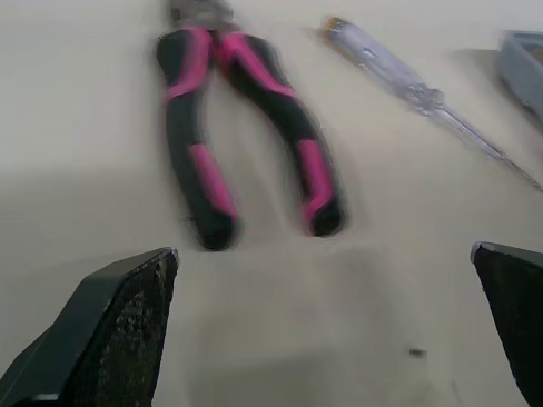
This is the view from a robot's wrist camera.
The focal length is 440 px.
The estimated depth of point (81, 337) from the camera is 6.2 cm.
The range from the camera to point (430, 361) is 12.2 cm.
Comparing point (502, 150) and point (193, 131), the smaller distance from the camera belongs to point (193, 131).
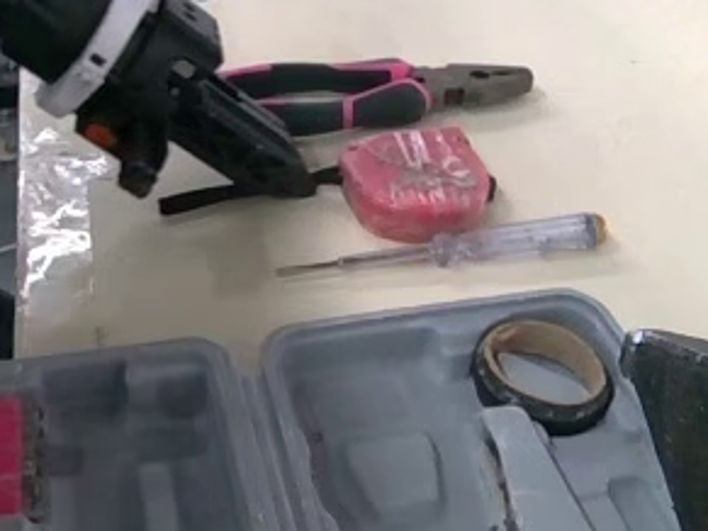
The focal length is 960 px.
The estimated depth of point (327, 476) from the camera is 28.3 cm.
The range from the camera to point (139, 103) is 35.2 cm.
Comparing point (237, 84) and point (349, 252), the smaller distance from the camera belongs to point (349, 252).
